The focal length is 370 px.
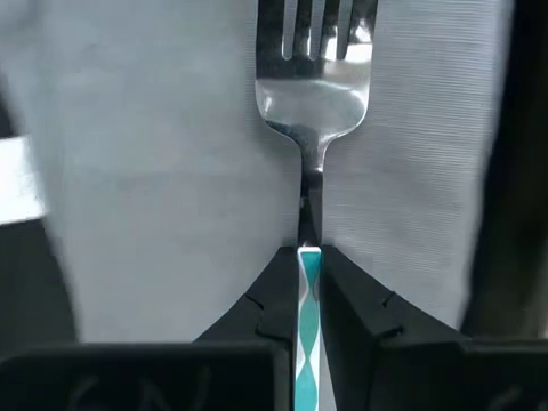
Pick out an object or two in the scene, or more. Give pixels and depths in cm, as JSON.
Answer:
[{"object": "fork", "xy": [312, 103], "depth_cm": 9.3}, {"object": "grey napkin", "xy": [191, 171], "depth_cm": 11.1}]

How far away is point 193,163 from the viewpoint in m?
0.11

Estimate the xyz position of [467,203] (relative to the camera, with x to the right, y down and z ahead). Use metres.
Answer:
(0.056, 0.000, 0.106)

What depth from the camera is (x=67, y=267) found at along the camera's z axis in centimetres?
12.4

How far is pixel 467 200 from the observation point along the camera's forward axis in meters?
0.11

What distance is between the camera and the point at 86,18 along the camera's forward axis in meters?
0.10

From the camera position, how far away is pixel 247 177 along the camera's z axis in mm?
109

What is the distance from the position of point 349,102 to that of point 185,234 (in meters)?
0.06

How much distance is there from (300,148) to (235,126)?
20 mm

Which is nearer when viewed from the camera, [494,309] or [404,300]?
[404,300]

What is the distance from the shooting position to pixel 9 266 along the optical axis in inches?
4.93

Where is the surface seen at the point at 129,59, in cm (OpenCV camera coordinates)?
(-4.0, -4.1, 10.4)

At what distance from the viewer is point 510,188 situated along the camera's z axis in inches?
4.17

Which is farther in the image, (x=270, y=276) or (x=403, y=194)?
(x=403, y=194)

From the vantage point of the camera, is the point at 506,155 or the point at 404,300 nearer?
the point at 404,300

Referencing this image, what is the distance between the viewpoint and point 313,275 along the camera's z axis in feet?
0.34

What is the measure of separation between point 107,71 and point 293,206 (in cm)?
6.5

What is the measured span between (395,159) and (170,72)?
68 mm
